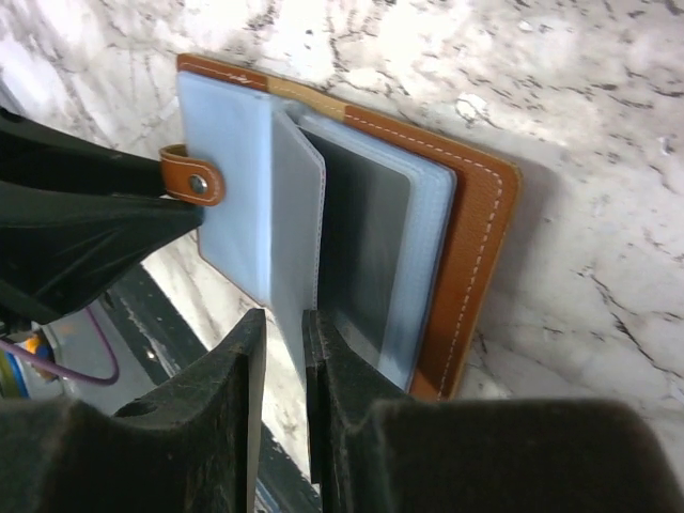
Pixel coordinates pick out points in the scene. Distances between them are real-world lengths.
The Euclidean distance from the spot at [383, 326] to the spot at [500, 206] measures 5.3 cm.
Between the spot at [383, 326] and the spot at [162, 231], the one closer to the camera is the spot at [383, 326].
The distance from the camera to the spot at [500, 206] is 11.4 cm.
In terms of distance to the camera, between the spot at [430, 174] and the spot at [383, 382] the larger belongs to the spot at [430, 174].
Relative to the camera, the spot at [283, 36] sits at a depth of 15.6 cm.
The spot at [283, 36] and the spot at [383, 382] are 12.3 cm apart.
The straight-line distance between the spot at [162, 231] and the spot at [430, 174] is 13.8 cm.
